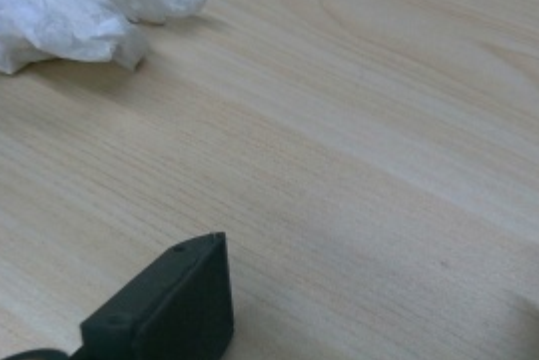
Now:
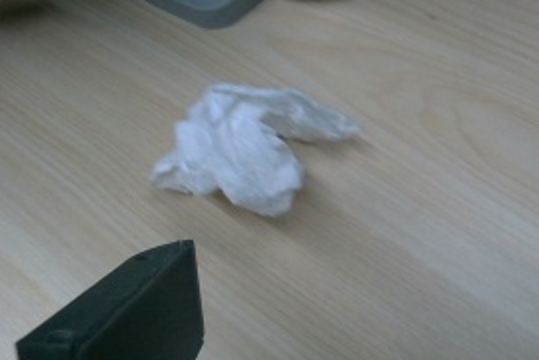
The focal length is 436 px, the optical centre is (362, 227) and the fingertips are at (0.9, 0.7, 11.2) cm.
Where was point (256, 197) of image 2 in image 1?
[63, 39]
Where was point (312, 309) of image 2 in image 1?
[149, 172]
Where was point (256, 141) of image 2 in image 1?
out of view
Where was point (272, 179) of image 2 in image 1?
[89, 27]
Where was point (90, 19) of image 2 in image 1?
out of view
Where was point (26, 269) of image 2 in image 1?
out of view
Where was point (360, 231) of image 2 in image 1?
[210, 98]
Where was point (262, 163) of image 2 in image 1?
[77, 12]
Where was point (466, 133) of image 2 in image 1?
[329, 9]
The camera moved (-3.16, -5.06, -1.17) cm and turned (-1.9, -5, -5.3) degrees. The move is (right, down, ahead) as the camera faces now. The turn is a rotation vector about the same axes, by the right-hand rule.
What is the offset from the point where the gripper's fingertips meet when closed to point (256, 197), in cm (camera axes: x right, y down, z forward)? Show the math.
Same point in image 1: (63, 39)
Lens distortion: small
Without the rotation = (63, 39) rotated by (1.9, 5, 5.3) degrees = (130, 8)
Shift in y = 8 - 197 = -189 px
Pixels from centre = 8 - 227 = -219 px
Depth = (focal length * move down - pixels from centre * move ahead) / shift = (436 * (-5.06) - (-219) * (-1.17)) / (-189) = (-2206.16 - 256.23) / (-189) = -2462.39 / (-189) = 13.0 cm
Right of the camera = (x - centre x) * depth / focal length = (256 - 362) * 13.0 / 436 = -3.2 cm
Down from the camera = (y - centre y) * depth / focal length = (197 - 227) * 13.0 / 436 = -0.9 cm
From the fingertips = (right, down, depth) - fingertips = (-3.2, -0.9, 13.0) - (0.9, 0.7, 11.2) = (-4.1, -1.6, 1.8) cm
Between the fingers? no
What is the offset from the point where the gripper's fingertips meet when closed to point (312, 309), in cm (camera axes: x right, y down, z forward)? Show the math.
Same point in image 1: (149, 172)
Lens distortion: small
Without the rotation = (149, 172) rotated by (1.9, 5, 5.3) degrees = (200, 142)
Shift in y = 142 - 309 = -167 px
Pixels from centre = 142 - 227 = -85 px
Depth = (focal length * move down - pixels from centre * move ahead) / shift = (436 * (-5.06) - (-85) * (-1.17)) / (-167) = (-2206.16 - 99.45) / (-167) = -2305.61 / (-167) = 13.8 cm
Right of the camera = (x - centre x) * depth / focal length = (312 - 362) * 13.8 / 436 = -1.6 cm
Down from the camera = (y - centre y) * depth / focal length = (309 - 227) * 13.8 / 436 = 2.6 cm
From the fingertips = (right, down, depth) - fingertips = (-1.6, 2.6, 13.8) - (0.9, 0.7, 11.2) = (-2.5, 1.9, 2.6) cm
Between the fingers? no
